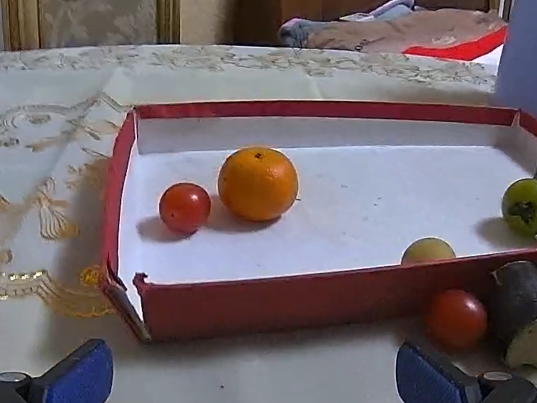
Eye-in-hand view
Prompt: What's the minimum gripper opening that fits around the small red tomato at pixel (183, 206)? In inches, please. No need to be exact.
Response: About 1in.

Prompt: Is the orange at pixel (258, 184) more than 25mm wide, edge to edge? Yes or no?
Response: yes

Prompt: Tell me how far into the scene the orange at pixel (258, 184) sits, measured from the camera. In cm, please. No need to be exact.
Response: About 28cm from the camera.

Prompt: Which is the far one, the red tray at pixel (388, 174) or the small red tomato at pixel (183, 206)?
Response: The red tray is more distant.

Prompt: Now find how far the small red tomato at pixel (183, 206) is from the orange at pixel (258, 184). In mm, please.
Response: My estimate is 41mm.

